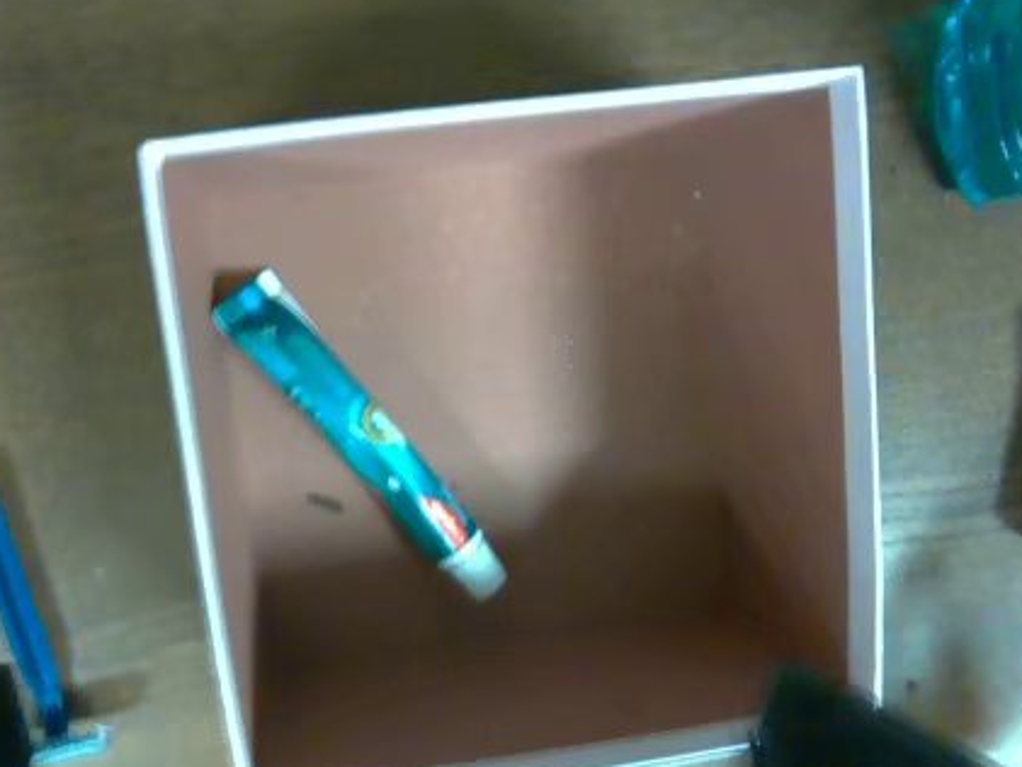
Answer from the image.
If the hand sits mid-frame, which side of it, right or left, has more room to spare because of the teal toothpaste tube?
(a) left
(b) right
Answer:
(b) right
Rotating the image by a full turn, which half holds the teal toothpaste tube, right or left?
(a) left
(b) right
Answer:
(a) left
